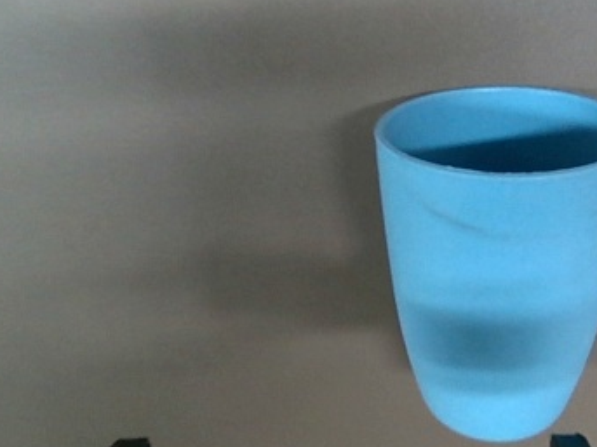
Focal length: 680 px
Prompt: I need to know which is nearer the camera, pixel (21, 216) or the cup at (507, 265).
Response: cup at (507, 265)

